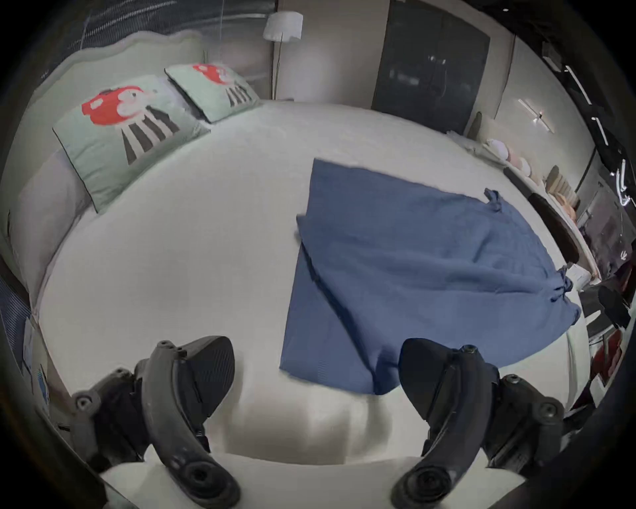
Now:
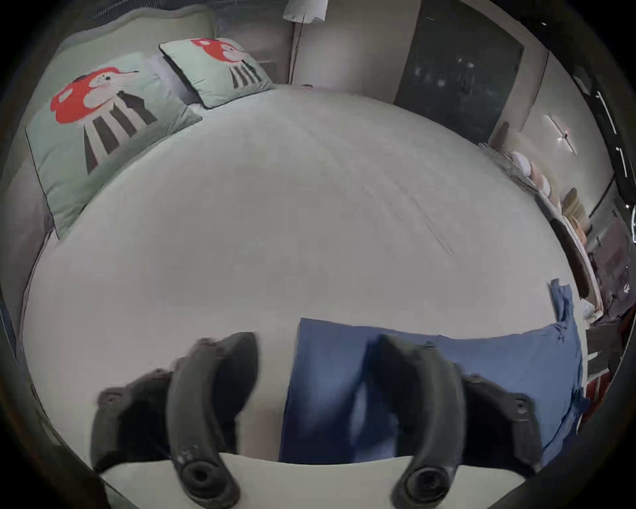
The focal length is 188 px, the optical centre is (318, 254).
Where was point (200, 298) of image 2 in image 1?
[239, 210]
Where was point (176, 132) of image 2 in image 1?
[192, 141]
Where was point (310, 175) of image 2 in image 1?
[297, 158]
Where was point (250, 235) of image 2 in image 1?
[265, 185]
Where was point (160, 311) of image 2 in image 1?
[212, 220]
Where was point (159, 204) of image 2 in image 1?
[200, 178]
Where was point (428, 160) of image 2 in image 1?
[384, 145]
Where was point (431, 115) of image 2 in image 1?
[407, 114]
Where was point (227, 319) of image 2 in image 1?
[255, 216]
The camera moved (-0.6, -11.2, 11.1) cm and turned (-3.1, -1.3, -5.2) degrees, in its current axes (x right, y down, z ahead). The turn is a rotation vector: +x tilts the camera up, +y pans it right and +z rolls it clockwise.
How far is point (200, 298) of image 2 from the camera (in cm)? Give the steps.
Match in image 1: (239, 210)
Lens distortion: too large to triangulate
Estimated depth ≈ 12.0 cm
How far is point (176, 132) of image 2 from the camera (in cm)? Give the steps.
Match in image 1: (192, 141)
Lens distortion: too large to triangulate
Estimated depth ≈ 28.8 cm
